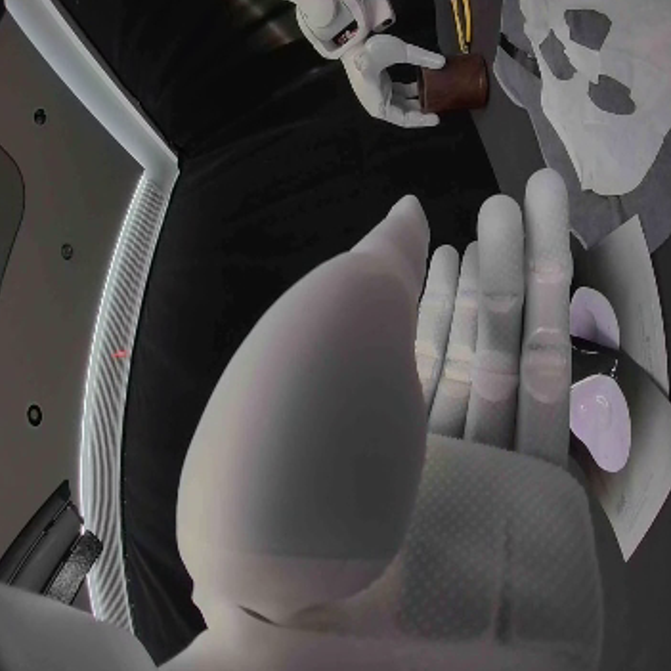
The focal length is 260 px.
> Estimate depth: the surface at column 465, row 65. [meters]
0.296 m
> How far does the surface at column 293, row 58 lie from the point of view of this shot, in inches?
37.4 in
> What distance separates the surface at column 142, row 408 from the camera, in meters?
1.102 m
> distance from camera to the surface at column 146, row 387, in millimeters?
1107 mm
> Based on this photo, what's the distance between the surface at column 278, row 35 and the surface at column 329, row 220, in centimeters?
82.0 cm
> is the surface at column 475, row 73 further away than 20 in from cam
No
